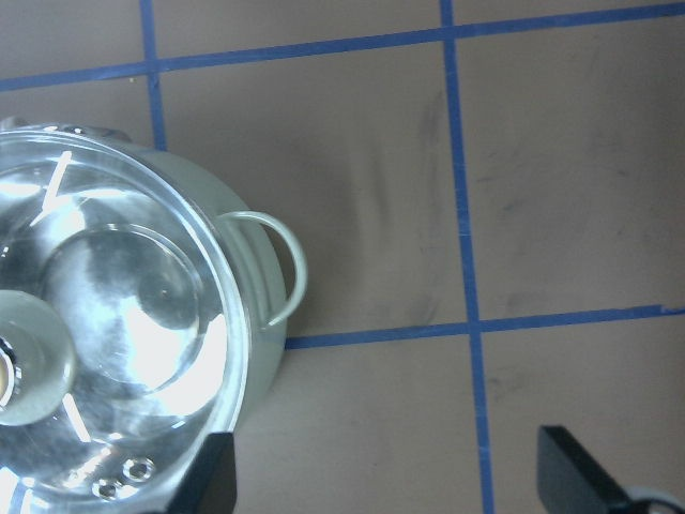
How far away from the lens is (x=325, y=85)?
40.0cm

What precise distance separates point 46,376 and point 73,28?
0.998 feet

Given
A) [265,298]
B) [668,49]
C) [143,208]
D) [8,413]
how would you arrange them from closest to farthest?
[8,413]
[265,298]
[143,208]
[668,49]

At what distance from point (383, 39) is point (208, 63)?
0.143m

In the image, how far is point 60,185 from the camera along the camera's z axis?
0.335 metres

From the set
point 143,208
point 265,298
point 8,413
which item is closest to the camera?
point 8,413

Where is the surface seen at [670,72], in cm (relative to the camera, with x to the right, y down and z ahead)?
(25.5, -14.4, 38.9)

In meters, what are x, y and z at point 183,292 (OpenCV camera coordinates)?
(-0.126, 0.030, 0.378)

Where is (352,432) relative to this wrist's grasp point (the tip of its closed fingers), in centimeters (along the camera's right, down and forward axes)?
(-0.8, 9.0, 25.7)

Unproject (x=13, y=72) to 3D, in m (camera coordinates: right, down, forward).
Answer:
(-0.279, -0.151, 0.408)

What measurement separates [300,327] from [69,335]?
18.9 cm

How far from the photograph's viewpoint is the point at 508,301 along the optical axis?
0.405 meters

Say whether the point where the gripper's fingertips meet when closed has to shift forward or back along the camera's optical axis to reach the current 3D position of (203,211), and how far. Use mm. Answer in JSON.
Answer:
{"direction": "forward", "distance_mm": 116}

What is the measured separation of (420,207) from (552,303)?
0.134 meters

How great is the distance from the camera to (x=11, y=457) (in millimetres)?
325

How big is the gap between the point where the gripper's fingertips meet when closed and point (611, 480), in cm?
6.9

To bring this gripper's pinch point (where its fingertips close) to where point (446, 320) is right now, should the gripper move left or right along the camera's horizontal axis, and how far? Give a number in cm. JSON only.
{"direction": "right", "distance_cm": 7.0}

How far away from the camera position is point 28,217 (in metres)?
0.356

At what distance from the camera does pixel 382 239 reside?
406 mm

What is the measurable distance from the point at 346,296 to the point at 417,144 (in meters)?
0.137

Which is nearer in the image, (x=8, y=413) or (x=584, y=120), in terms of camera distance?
(x=8, y=413)

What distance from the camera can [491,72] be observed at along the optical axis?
394 mm

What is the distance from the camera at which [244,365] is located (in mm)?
278

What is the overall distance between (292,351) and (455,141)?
0.716 feet

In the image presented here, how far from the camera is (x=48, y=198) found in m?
0.346

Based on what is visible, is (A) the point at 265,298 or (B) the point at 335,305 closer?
(A) the point at 265,298

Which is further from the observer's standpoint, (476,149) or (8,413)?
(476,149)
